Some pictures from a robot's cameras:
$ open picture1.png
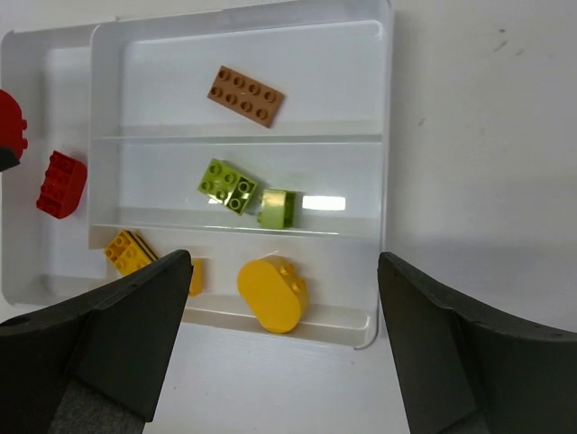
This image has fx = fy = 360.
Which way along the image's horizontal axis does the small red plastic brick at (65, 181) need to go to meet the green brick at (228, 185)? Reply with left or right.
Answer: right
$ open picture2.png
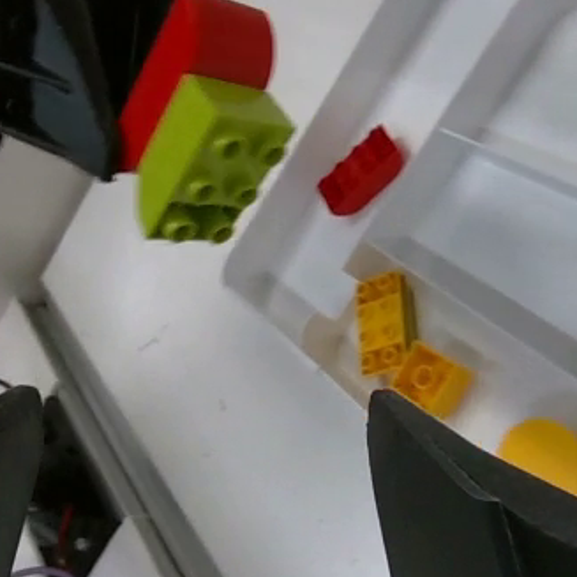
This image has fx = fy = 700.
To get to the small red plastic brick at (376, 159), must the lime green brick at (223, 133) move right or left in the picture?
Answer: right
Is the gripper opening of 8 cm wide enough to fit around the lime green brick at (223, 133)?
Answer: yep
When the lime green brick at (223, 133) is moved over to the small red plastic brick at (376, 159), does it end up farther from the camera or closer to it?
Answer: farther
